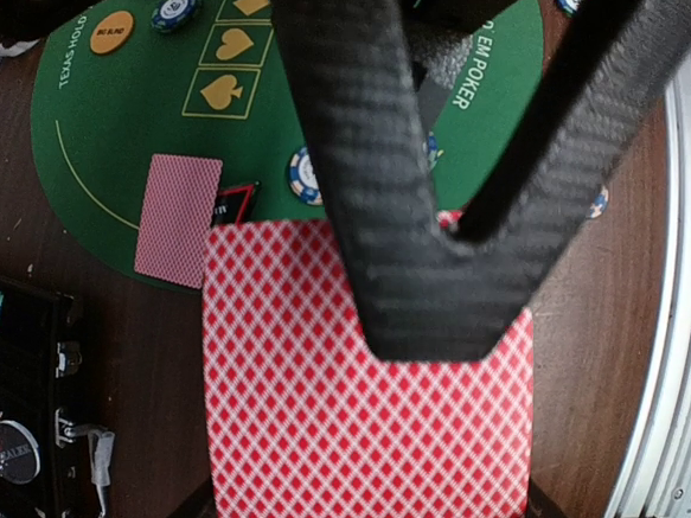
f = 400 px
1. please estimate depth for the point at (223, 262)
0.077 metres.
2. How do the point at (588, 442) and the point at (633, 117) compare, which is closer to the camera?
The point at (633, 117).
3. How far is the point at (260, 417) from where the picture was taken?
0.071 metres.
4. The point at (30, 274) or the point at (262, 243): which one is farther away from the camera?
The point at (30, 274).
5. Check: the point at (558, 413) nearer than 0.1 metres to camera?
No.
